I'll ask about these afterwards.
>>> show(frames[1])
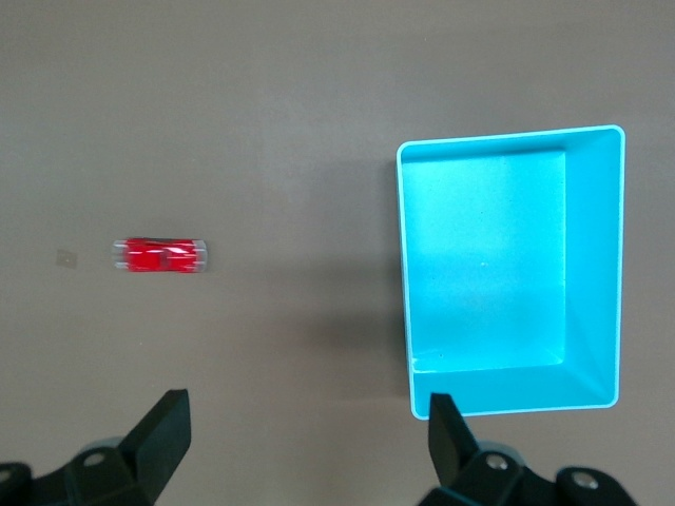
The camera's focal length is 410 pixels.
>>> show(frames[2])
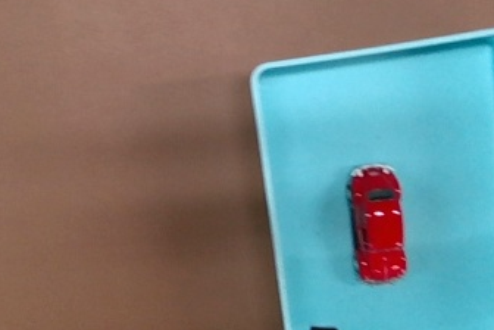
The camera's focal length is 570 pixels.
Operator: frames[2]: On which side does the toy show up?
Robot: right
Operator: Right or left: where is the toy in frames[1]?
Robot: left
